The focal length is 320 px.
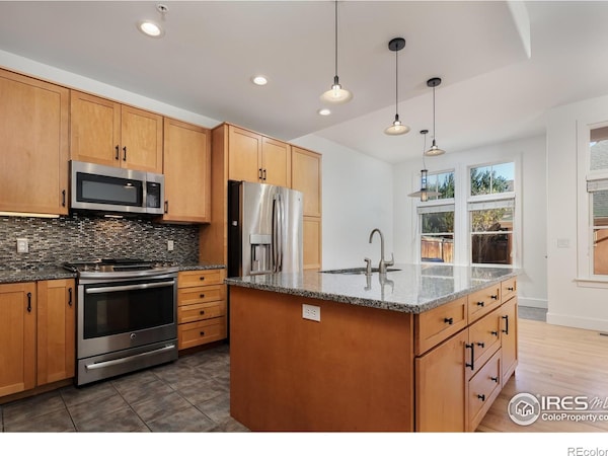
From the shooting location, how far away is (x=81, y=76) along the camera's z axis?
2925mm

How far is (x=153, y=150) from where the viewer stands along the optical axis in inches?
123

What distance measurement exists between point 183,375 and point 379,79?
301cm

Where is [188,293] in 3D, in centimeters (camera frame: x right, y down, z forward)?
(-110, 62, 307)

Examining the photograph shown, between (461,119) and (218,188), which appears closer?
(218,188)

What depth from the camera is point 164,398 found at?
222 centimetres

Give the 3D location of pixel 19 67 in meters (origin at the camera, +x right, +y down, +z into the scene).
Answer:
(-2.32, -1.31, 2.64)

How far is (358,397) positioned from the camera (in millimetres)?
1333

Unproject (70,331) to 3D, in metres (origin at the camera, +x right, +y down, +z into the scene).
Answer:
(-1.74, 0.77, 2.40)

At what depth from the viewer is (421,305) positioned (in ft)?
3.79

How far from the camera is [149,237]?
3395mm

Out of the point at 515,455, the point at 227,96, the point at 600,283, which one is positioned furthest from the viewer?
the point at 600,283

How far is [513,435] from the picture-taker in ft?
4.56

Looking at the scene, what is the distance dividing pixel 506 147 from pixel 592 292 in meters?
2.77

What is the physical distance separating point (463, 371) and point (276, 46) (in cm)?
244

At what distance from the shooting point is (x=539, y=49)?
9.07 ft

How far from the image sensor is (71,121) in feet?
8.68

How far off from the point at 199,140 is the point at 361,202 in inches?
141

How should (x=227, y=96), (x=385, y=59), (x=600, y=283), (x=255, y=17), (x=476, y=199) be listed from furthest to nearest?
1. (x=476, y=199)
2. (x=600, y=283)
3. (x=227, y=96)
4. (x=385, y=59)
5. (x=255, y=17)

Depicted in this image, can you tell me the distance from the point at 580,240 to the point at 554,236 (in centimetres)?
26

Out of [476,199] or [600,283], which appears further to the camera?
[476,199]

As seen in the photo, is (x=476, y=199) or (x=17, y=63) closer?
(x=17, y=63)

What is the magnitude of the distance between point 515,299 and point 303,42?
8.58ft
